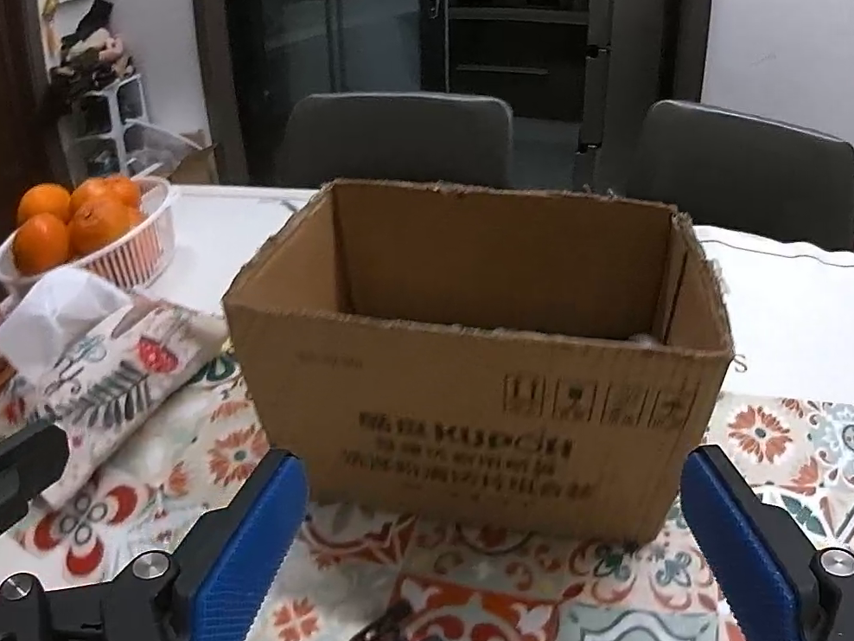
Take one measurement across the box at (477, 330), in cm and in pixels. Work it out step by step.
Real span: about 19.8 cm
Opposite edges: (459, 519), (491, 190)
Apparent span = sqrt((491 - 459)^2 + (519 - 190)^2) = 331 px
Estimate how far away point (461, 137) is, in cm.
70.2
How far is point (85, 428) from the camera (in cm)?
28.9
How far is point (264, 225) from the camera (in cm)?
62.2
